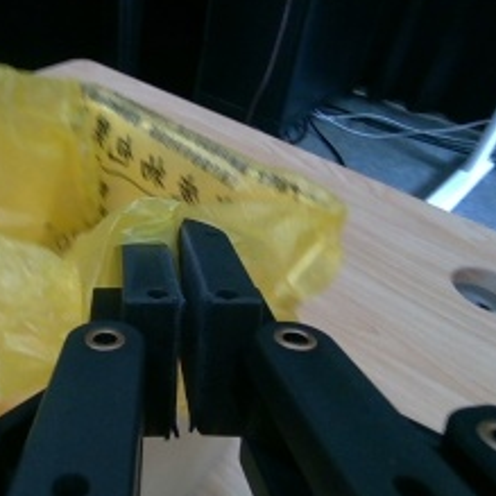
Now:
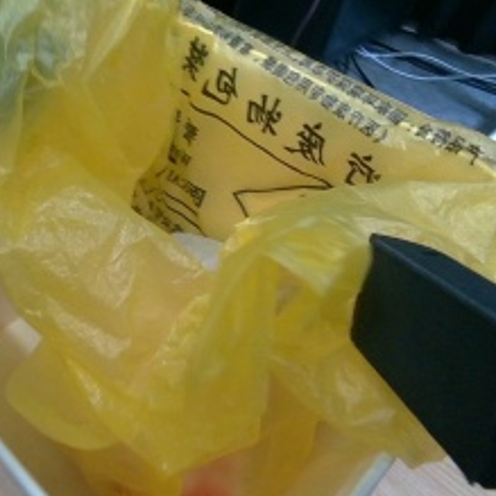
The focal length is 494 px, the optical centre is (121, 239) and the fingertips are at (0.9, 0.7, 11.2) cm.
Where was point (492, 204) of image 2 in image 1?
[295, 222]
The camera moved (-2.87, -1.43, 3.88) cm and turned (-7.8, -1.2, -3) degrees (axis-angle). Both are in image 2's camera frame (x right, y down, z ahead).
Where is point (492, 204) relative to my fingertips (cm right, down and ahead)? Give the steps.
In image 1: (295, 222)
Lens distortion: small
Without the rotation = (295, 222) rotated by (7.8, 1.2, 3) degrees = (312, 163)
Shift in x = 312 - 492 = -180 px
Pixels from centre = 312 - 121 = 191 px
Depth = (focal length × move right - pixels from centre × move ahead) / shift = (494 × (-2.87) - 191 × 3.88) / (-180) = (-1417.78 - 741.08) / (-180) = -2158.86 / (-180) = 12.0 cm
Right of the camera = (x - centre x) × depth / focal length = (492 - 121) × 12.0 / 494 = 9.0 cm
Down from the camera = (y - centre y) × depth / focal length = (204 - 239) × 12.0 / 494 = -0.9 cm
Offset = (right, down, depth) - fingertips = (9.0, -0.9, 12.0) - (0.9, 0.7, 11.2) = (8.1, -1.6, 0.8) cm
Is that point where the fingertips would close? no
